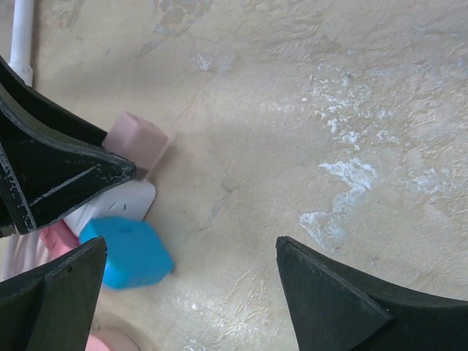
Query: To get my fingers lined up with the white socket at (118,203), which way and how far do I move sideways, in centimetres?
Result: left by 5.7
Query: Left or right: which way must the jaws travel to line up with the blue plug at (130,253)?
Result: left
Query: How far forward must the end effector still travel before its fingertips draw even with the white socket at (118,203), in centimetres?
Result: 7.2
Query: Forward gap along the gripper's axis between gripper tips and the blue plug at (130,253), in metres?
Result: 0.031
